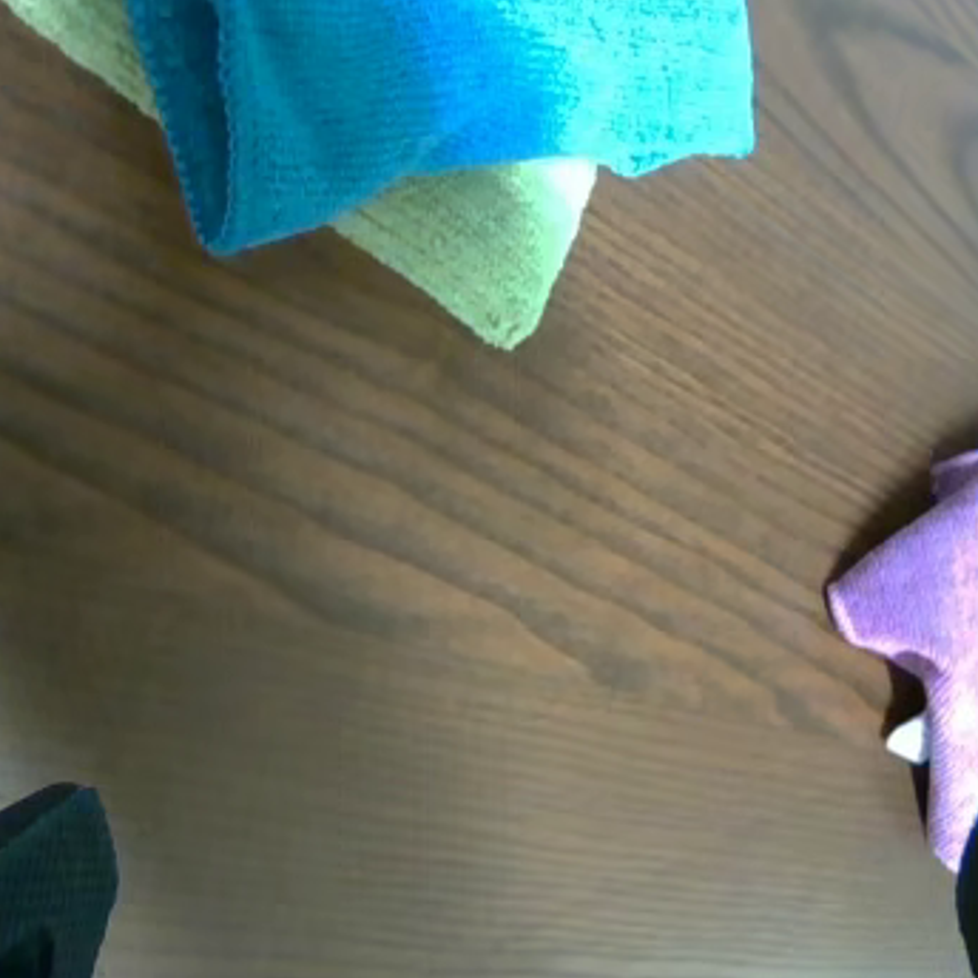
[request] What's the hand-relative offset to the blue cloth at 334,95? In millimetres, please.
[reply] Go 33 millimetres to the left, 66 millimetres up and 104 millimetres forward.
